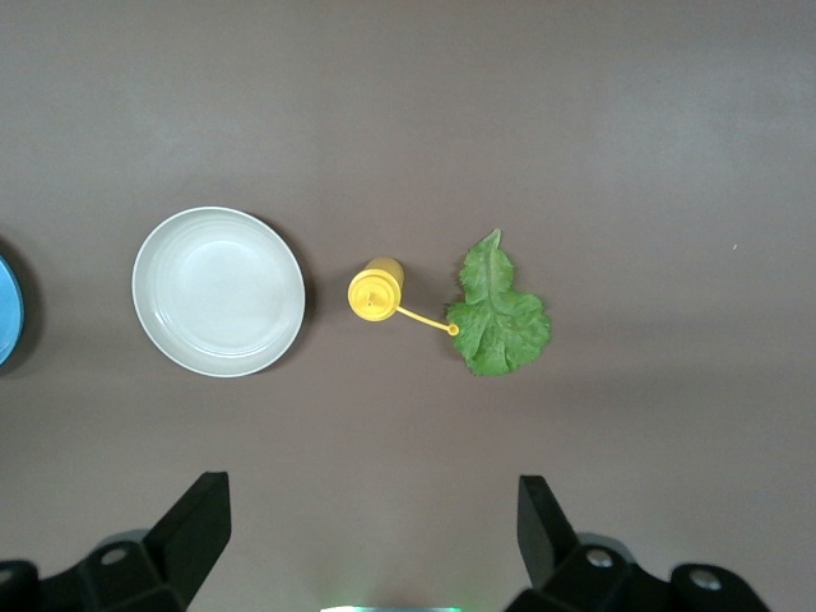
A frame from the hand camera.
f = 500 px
| fingertips to the yellow squeeze bottle along approach axis | 27 cm. |
| fingertips to the leaf along approach axis | 41 cm. |
| wrist-cam end effector alignment to the yellow squeeze bottle | Left by 2 cm, then up by 4 cm. |
| the leaf left/right from fingers | Right by 12 cm. |
